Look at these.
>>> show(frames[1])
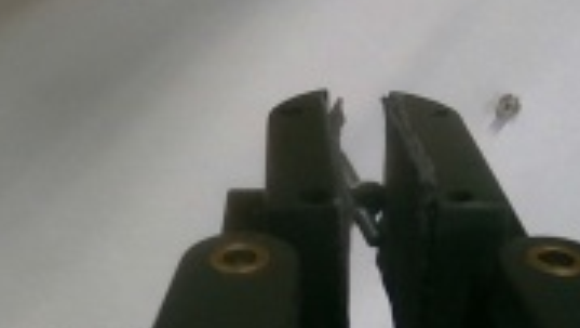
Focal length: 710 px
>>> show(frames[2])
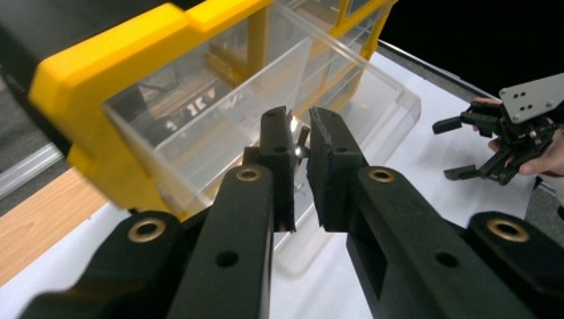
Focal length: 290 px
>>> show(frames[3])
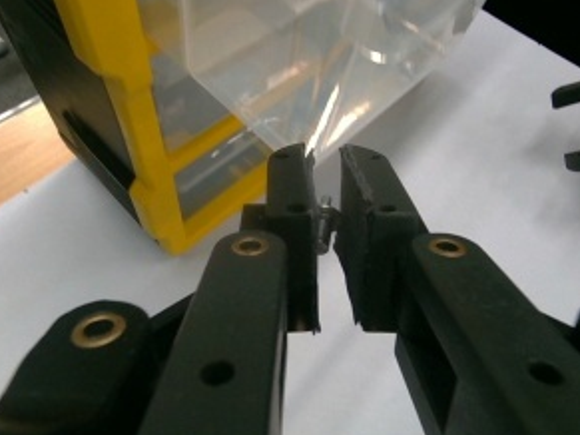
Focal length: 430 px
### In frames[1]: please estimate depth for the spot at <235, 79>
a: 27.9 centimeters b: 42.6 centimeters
a

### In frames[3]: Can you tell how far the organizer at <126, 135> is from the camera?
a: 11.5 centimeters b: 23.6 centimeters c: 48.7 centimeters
b

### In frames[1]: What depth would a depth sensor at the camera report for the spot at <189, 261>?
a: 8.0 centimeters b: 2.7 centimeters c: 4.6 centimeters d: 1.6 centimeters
a

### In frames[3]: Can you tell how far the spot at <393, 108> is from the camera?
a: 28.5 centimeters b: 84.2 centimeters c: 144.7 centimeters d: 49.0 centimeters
d

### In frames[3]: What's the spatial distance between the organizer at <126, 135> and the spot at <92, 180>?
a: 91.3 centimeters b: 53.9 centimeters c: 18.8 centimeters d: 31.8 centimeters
c

